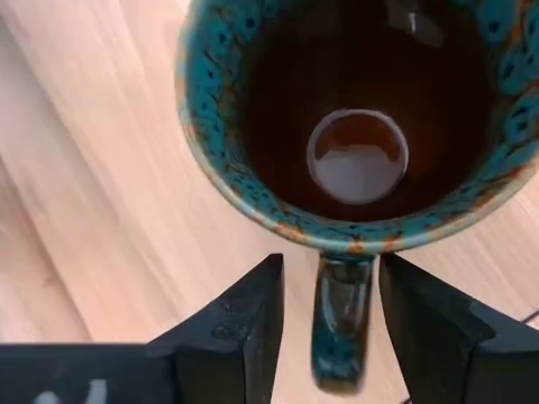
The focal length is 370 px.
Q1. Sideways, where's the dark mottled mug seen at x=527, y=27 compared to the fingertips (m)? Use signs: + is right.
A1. 0.04

